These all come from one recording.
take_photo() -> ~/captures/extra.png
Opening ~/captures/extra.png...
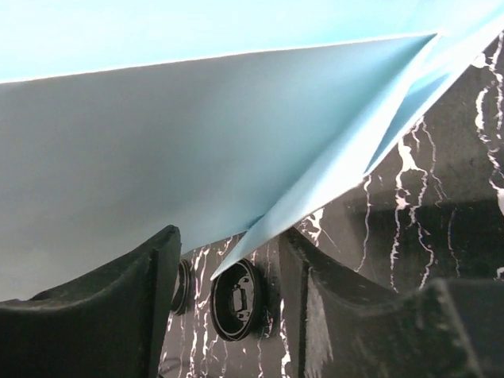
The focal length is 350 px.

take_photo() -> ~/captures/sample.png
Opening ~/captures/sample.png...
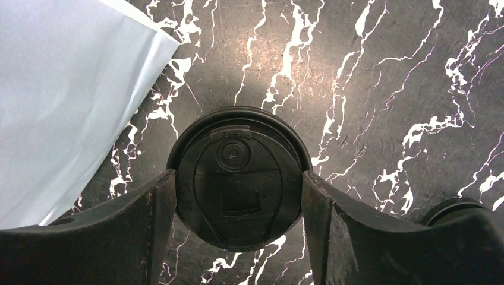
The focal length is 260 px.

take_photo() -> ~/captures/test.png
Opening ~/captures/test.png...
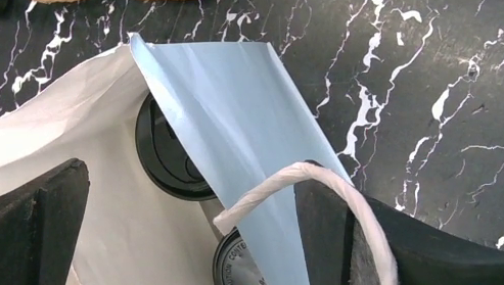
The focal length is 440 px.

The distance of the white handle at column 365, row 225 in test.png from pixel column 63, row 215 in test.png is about 8 cm.
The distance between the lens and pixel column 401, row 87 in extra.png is 12 cm.
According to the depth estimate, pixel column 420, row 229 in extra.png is 24 cm from the camera.
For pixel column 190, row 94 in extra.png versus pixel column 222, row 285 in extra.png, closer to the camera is pixel column 190, row 94 in extra.png.
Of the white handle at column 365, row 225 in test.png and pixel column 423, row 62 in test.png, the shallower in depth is the white handle at column 365, row 225 in test.png.
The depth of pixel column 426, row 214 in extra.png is 23 cm.
